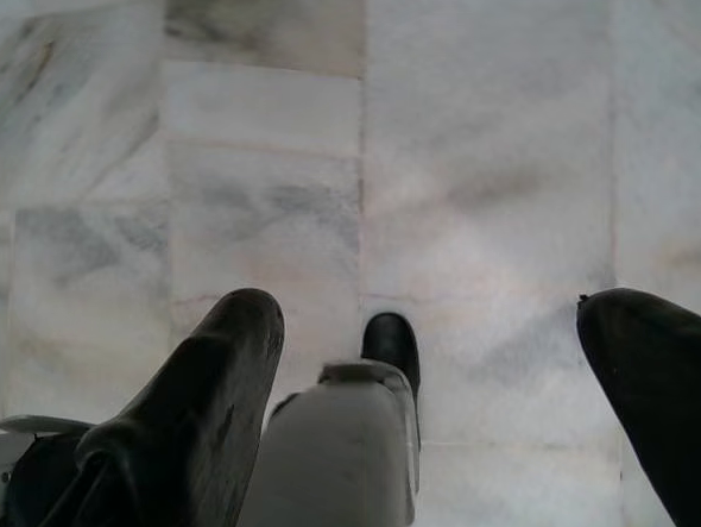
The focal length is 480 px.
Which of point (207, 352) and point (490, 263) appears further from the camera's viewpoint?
point (490, 263)

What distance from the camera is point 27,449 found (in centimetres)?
32.9

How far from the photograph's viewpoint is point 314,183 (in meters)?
0.664

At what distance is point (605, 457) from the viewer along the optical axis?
58.6cm

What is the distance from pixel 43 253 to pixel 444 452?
662mm

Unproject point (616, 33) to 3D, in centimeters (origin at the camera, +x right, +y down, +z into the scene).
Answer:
(34.9, -30.1, 61.8)

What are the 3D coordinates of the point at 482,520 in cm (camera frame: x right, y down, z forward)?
(17.0, 33.0, 60.4)

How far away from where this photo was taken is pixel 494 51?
639mm

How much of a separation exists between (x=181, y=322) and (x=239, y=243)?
0.142 metres

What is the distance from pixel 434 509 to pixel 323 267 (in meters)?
0.347

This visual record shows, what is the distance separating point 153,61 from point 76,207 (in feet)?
0.832

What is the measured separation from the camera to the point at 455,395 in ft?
2.016

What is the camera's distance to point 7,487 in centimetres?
31.4

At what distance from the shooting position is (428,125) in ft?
2.112

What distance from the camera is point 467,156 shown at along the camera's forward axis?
0.633 meters

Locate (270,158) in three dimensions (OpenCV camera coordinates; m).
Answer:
(-0.113, -0.147, 0.680)

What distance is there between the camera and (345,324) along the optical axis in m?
0.643

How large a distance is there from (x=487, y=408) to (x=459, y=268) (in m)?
0.184

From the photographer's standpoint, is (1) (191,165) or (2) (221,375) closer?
(2) (221,375)

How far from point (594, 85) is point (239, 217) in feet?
1.674

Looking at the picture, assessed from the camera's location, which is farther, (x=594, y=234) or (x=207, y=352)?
(x=594, y=234)
